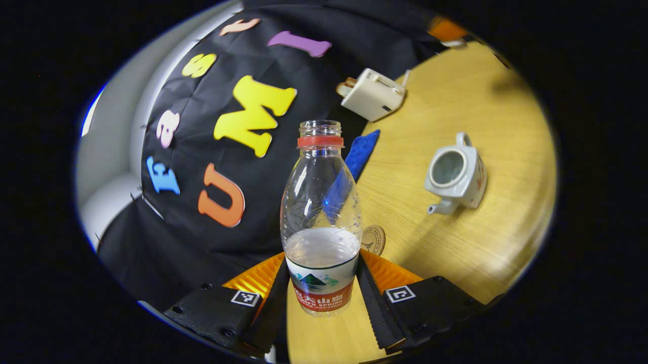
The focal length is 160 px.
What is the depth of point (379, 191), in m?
0.344
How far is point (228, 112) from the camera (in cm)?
51.8
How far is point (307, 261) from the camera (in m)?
0.093
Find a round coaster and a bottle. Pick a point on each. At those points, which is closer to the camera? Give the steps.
Round coaster: pixel (372, 244), depth ~ 25.8 cm
Bottle: pixel (320, 221), depth ~ 9.2 cm
Compare the depths: 9.2 < 25.8
Closer: bottle
